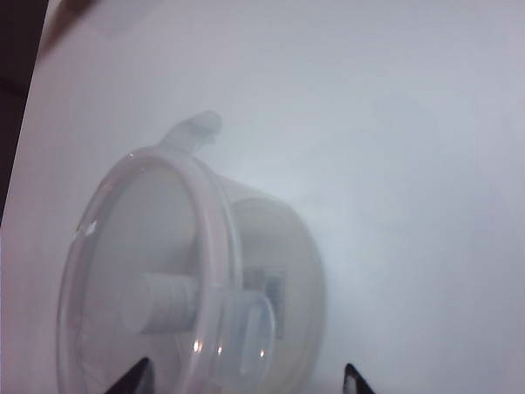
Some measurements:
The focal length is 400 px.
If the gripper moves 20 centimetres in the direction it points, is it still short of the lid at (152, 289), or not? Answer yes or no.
no
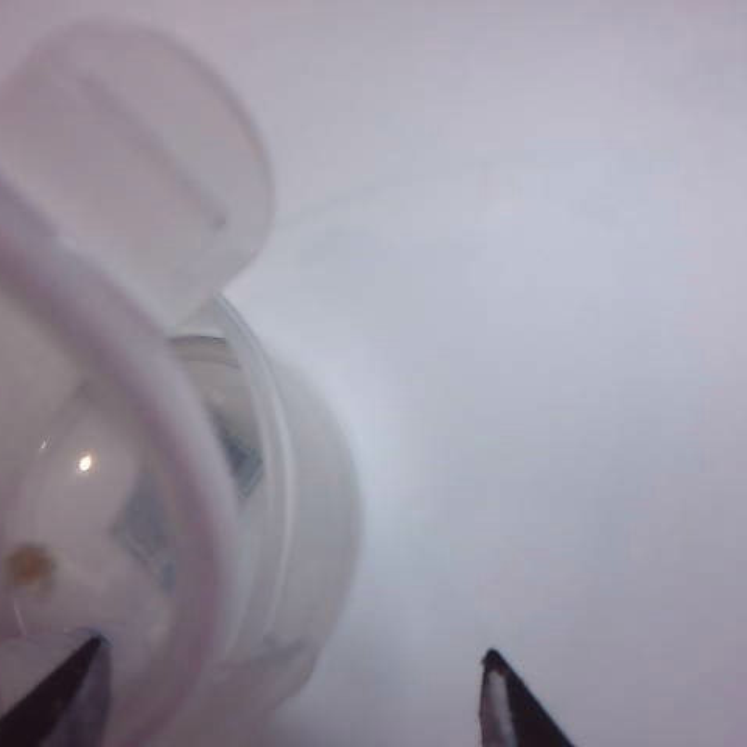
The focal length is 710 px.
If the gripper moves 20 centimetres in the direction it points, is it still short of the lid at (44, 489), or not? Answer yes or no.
no
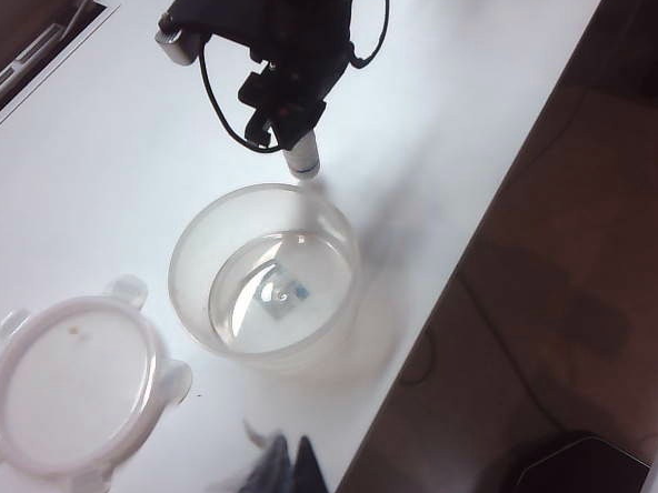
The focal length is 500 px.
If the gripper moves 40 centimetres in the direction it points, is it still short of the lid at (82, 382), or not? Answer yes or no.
no
